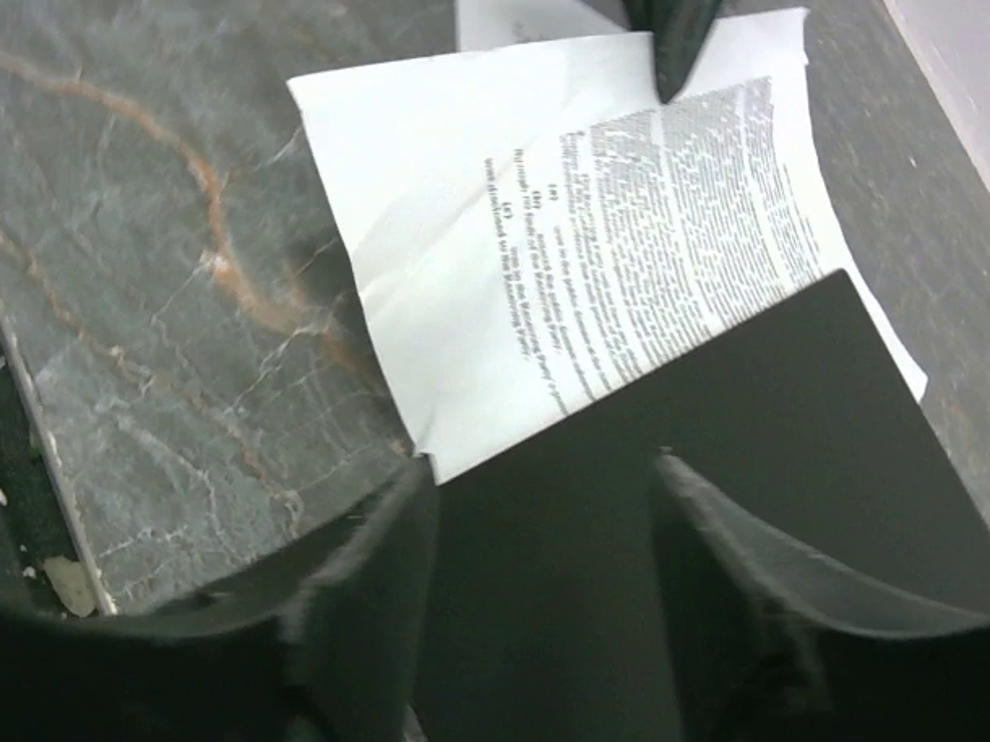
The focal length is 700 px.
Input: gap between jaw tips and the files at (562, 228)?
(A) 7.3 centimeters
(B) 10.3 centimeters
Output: B
